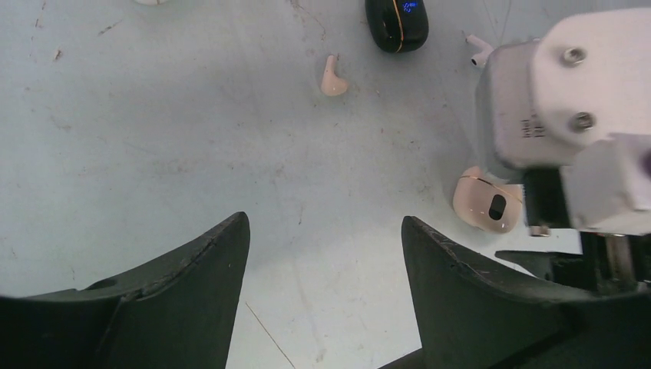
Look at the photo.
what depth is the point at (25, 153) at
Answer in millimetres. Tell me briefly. 183 millimetres.
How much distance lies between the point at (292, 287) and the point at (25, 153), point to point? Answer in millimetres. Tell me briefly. Around 172 millimetres.
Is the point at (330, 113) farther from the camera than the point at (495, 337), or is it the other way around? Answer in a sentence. The more distant is the point at (330, 113).
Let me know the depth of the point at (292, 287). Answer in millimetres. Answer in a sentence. It's roughly 215 millimetres from the lens.
